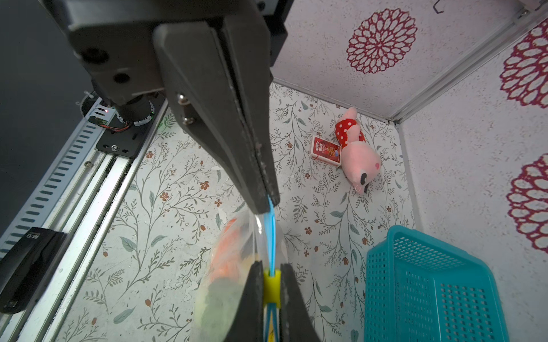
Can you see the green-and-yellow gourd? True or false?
False
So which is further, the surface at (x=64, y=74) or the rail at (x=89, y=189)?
The surface at (x=64, y=74)
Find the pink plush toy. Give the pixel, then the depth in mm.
(x=357, y=154), 463 millimeters
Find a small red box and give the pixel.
(x=325, y=151)
